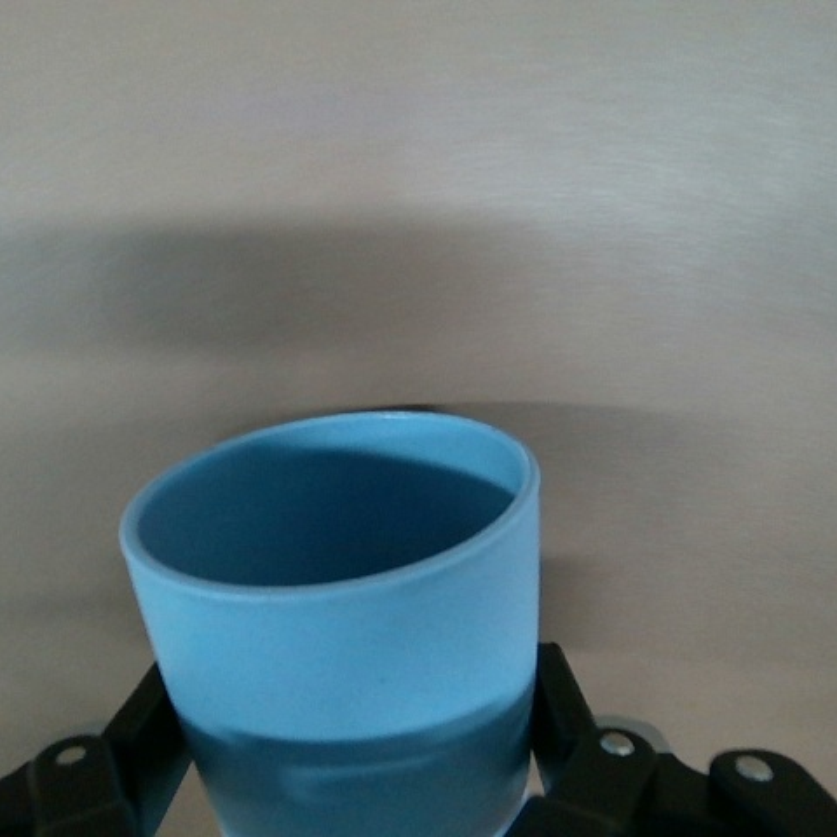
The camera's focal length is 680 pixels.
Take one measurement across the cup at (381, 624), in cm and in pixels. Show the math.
Physical span ≈ 6.6 cm
Opposite edges: (145, 624), (536, 624)
Apparent span = 536 - 145 = 391 px
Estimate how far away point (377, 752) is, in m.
0.103
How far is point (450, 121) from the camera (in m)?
0.153
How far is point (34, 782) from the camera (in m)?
0.103
